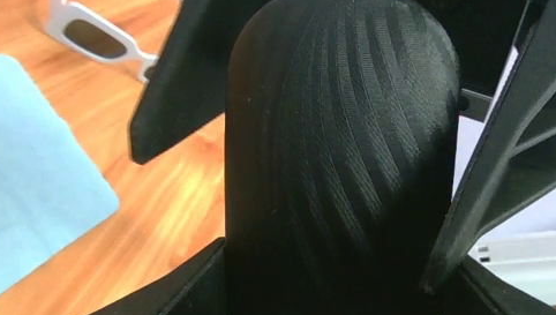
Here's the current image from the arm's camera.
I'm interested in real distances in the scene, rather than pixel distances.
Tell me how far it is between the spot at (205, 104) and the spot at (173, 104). Roughly 1.7 cm.
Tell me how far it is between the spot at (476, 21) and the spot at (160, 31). Roughly 44.1 cm.
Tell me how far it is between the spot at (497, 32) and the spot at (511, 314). Roughly 10.4 cm.
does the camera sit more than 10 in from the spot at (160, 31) Yes
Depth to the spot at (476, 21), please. 15.8 cm from the camera.
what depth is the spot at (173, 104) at Estimated at 14.3 cm.
